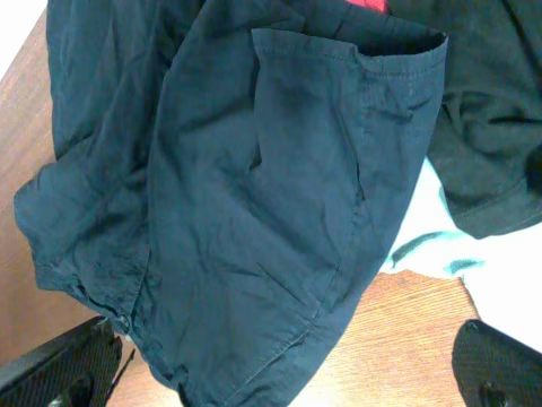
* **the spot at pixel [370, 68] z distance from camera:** 25 cm
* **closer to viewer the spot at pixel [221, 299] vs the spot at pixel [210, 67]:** the spot at pixel [210, 67]
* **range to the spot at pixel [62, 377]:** 7 cm
